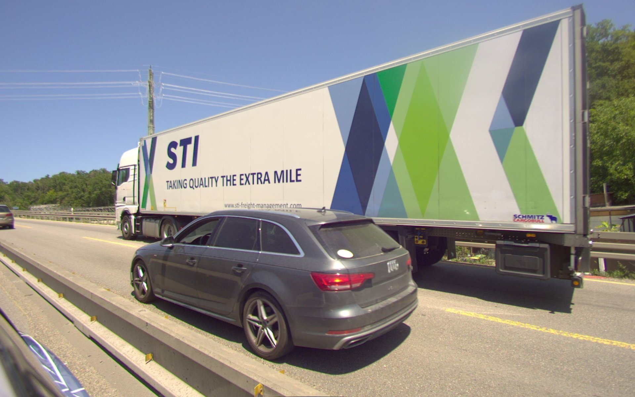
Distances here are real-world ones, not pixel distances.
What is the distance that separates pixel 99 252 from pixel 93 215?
20.0m

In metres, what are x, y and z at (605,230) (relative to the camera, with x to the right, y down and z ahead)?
(3.58, 0.39, 4.03)

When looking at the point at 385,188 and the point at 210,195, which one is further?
the point at 210,195

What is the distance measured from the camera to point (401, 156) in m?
5.78

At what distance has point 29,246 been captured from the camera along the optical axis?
1263 centimetres

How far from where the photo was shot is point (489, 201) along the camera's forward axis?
16.0 ft

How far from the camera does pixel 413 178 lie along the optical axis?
18.3 feet

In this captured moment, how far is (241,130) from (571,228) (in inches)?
282

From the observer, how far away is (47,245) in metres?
13.0

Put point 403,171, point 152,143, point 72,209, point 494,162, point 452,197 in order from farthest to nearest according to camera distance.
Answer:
point 72,209
point 152,143
point 403,171
point 452,197
point 494,162

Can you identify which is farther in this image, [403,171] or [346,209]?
[403,171]

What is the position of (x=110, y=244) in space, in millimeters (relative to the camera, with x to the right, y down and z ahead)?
(-7894, 1811, 12916)

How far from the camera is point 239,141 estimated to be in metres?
8.74

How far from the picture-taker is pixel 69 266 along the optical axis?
824cm

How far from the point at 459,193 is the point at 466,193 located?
116mm

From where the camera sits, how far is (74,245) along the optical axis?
42.8 ft

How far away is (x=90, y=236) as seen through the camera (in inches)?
658

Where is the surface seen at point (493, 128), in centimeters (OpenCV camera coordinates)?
(264, -97, 481)

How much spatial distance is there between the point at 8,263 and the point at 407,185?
28.9ft

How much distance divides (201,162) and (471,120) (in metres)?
7.59

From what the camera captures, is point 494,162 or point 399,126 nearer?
point 494,162

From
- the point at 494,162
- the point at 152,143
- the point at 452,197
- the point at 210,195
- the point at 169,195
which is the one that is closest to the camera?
the point at 494,162

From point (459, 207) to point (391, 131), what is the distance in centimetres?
173
